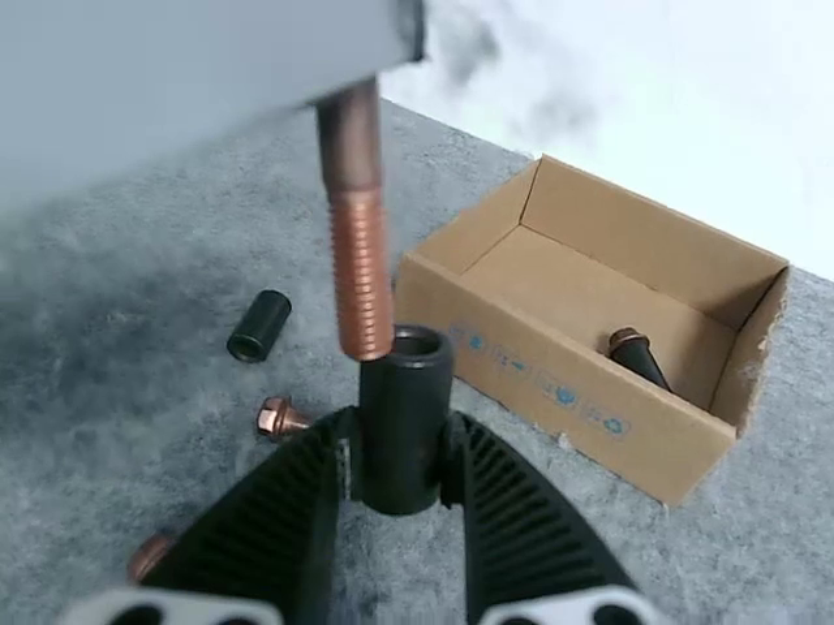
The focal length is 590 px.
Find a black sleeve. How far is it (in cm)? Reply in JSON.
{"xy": [405, 380], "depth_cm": 11.6}
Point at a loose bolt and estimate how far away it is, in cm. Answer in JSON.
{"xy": [276, 417], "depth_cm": 22.9}
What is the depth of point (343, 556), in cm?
20.5
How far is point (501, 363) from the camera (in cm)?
25.6
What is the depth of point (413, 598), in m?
0.20
